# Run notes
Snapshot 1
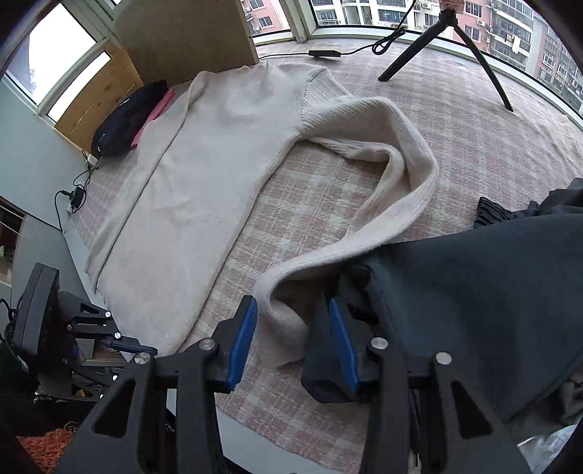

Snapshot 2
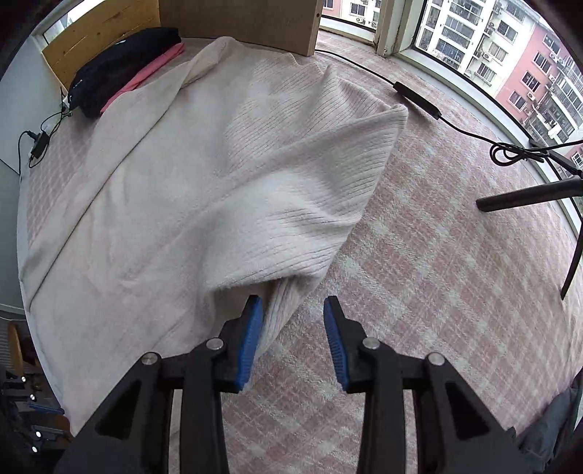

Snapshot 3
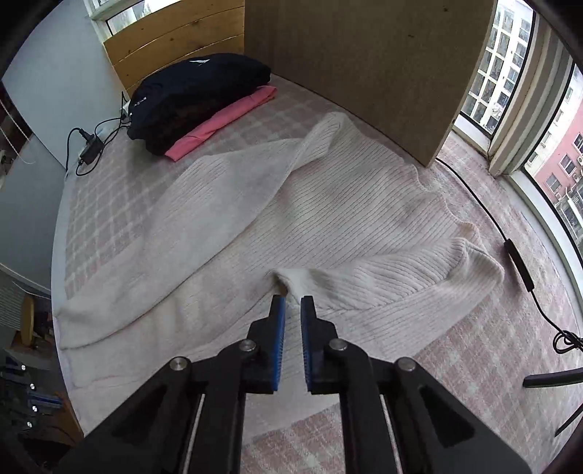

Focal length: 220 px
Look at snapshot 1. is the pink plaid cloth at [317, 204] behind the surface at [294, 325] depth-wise Yes
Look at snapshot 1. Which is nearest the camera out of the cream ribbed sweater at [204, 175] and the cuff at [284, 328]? Pretty sure it's the cuff.
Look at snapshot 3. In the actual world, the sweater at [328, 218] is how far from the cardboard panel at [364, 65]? Close to 9.7 inches.
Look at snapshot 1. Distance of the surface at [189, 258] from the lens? It's about 9.8 inches away.
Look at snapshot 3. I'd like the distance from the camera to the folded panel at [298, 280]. Maybe 6.5 inches.
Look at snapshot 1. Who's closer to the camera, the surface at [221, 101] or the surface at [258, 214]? The surface at [258, 214] is closer to the camera.
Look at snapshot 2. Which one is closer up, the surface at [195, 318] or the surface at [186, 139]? The surface at [195, 318], I think.
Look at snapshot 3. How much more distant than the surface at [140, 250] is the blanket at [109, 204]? The gap is 3.2 inches.
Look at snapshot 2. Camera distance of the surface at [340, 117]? It's 7.8 inches away.
